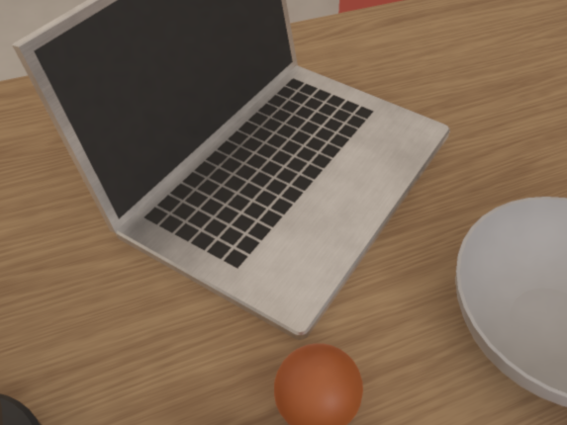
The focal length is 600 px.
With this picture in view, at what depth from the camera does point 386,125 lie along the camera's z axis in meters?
0.678

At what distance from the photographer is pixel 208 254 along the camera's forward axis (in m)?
0.563

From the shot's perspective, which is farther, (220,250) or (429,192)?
(429,192)

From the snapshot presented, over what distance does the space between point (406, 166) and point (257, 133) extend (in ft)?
0.545

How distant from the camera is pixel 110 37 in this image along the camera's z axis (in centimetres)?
51.4

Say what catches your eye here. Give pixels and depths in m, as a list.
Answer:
- laptop (225, 138): 0.665 m
- ball (318, 389): 0.421 m

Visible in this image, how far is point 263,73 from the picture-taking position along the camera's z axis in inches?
27.57

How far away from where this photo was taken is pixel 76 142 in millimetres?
517

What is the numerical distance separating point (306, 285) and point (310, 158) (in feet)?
0.525

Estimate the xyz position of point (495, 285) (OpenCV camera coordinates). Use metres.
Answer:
(0.192, 0.066, 0.537)

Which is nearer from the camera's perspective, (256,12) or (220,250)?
(220,250)

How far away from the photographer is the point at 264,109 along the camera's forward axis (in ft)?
2.282

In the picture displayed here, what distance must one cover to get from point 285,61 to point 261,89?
0.053 meters

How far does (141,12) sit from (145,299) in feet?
0.825

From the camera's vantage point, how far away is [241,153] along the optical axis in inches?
25.51

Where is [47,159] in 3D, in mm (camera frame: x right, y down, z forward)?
(-250, -57, 664)

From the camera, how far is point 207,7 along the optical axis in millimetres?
595
